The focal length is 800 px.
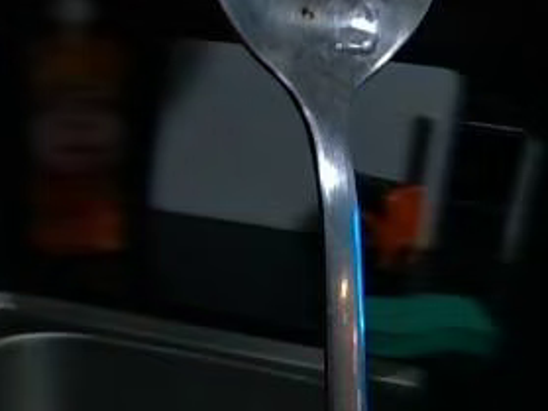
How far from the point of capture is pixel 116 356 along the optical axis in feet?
2.203

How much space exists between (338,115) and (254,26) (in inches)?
0.90

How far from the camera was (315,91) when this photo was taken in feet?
0.462

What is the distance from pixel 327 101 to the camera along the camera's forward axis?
0.142m

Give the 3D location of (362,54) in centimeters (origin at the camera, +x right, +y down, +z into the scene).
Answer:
(1.6, -2.7, 14.5)

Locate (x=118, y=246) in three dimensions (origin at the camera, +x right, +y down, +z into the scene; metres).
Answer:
(-0.147, 0.040, 0.759)

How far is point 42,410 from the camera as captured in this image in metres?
0.673

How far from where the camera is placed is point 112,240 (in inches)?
29.75

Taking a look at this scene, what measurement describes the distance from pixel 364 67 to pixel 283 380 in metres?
0.525

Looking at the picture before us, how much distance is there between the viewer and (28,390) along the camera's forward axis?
66.1 cm

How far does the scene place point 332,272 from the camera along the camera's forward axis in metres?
0.122

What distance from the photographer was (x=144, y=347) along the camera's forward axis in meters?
0.665

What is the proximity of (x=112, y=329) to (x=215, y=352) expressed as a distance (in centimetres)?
9.0

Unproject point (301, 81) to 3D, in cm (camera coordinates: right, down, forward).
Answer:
(0.5, -2.1, 14.1)

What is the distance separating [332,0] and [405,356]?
524mm

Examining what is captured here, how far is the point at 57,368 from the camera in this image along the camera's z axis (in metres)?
0.671
